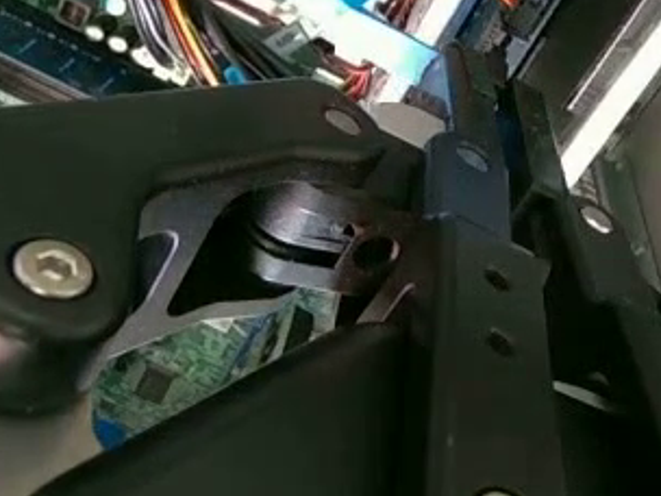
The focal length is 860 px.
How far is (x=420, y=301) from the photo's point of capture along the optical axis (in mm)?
91

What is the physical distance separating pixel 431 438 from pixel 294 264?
0.04 metres

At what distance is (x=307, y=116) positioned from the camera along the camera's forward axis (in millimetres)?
110

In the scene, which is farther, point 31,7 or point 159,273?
point 31,7

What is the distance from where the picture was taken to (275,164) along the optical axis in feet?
0.33

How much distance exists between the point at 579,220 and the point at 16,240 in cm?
7.6

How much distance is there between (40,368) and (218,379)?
34.8cm

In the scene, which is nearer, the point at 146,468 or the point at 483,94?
the point at 146,468

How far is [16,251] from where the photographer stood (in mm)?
75

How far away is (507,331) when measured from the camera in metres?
0.09

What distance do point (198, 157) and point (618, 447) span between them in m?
0.05

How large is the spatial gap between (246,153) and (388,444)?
0.04m

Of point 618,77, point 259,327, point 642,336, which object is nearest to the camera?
point 642,336

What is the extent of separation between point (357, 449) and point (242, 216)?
0.04m

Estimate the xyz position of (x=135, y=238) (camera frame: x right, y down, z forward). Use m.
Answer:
(-0.018, -0.001, 0.082)

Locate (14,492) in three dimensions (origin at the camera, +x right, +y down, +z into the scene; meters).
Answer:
(-0.024, 0.018, 0.070)

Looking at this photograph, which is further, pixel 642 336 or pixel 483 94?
pixel 483 94

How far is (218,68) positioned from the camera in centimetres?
27.4

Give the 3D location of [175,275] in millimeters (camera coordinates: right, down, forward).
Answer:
(-17, 3, 100)

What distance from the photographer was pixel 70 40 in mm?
320

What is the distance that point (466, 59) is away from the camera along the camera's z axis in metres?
0.15

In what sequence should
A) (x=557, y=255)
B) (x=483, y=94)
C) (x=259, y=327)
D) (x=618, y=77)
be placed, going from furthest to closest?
(x=259, y=327) > (x=618, y=77) > (x=483, y=94) > (x=557, y=255)

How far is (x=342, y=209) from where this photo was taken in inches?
4.32
